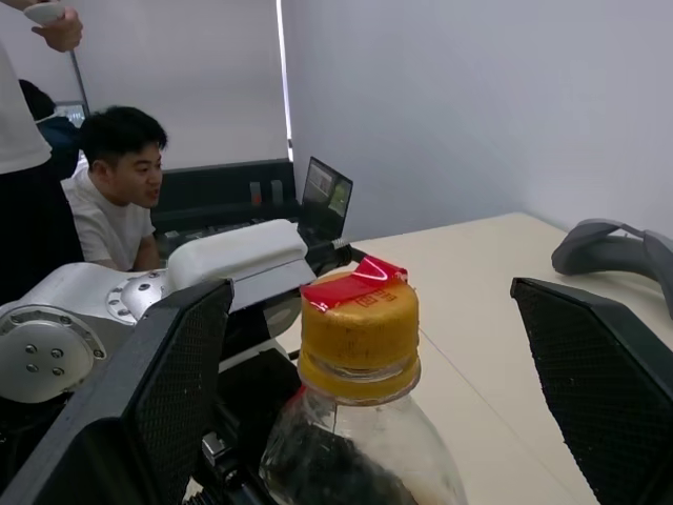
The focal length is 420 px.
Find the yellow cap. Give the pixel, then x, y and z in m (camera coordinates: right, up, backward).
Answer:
(359, 335), at (0.006, -0.018, -0.090)

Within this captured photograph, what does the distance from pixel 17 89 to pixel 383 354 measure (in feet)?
3.389

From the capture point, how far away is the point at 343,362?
0.308 ft

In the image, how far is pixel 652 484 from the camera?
62 millimetres

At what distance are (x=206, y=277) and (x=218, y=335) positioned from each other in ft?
0.146

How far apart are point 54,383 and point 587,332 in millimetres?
234

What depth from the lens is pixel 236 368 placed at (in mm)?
166

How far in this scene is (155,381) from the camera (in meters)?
0.062

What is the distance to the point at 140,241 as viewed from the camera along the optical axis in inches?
43.55

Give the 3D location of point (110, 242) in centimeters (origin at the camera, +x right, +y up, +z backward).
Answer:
(-53.2, 2.3, -99.4)

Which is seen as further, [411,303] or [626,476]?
[411,303]

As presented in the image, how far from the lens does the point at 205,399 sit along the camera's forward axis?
8.2cm

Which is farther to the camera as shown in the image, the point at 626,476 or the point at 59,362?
the point at 59,362

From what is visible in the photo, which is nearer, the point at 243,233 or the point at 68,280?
the point at 243,233

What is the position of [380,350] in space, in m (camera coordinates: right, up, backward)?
(0.011, -0.022, -0.092)

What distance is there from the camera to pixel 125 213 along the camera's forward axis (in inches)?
40.03

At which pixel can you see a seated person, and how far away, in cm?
[109, 201], 98.4 cm

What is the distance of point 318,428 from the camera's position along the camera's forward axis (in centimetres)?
11.1

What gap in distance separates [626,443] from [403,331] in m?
0.043
